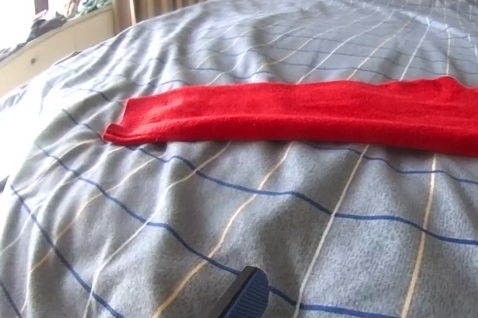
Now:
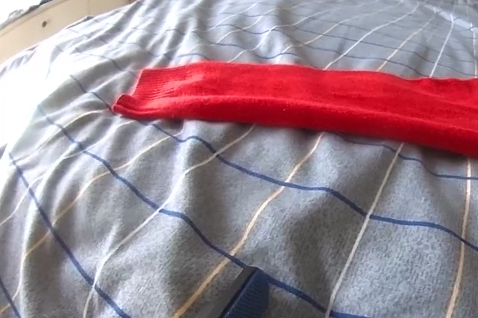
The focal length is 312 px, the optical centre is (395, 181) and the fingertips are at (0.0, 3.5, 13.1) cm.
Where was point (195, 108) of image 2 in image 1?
[176, 130]
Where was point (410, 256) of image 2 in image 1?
[370, 248]
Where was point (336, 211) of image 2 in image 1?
[302, 212]
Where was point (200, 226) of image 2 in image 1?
[181, 234]
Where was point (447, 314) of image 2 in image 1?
[406, 300]
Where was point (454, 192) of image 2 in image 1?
[417, 186]
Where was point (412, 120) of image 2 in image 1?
[378, 123]
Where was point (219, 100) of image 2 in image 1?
[197, 121]
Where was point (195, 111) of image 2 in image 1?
[176, 133]
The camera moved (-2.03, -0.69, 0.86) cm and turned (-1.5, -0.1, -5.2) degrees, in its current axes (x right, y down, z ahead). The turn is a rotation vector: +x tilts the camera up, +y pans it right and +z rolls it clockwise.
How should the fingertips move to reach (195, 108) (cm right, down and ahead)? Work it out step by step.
In image 1: (176, 130)
Lens distortion: too large to triangulate
Depth ≈ 17.1 cm
Right of the camera ≈ -13.3 cm
Down from the camera ≈ -4.8 cm
From the fingertips = (right, down, depth) − fingertips = (-13.3, -4.8, 17.1) − (0.0, 3.5, 13.1) = (-13.3, -8.3, 4.0) cm
Is that point where the fingertips would close? no
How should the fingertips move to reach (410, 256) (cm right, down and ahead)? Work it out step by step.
In image 1: (370, 248)
Lens distortion: small
With the camera's turn undone = (370, 248) rotated by (1.5, 0.1, 5.2) degrees = (365, 237)
Parallax in x = 365 − 410 = -45 px
Pixels from centre = 365 − 395 = -30 px
Depth = (focal length × move right − pixels from centre × move ahead) ÷ parallax = (312 × (-2.03) − (-30) × 0.86) ÷ (-45) = (-633.36 − (-25.8)) ÷ (-45) = -607.56 ÷ (-45) = 13.5 cm
Right of the camera ≈ 0.7 cm
Down from the camera ≈ 3.4 cm
From the fingertips = (right, down, depth) − fingertips = (0.7, 3.4, 13.5) − (0.0, 3.5, 13.1) = (0.7, -0.1, 0.4) cm
Is that point where the fingertips would close? yes
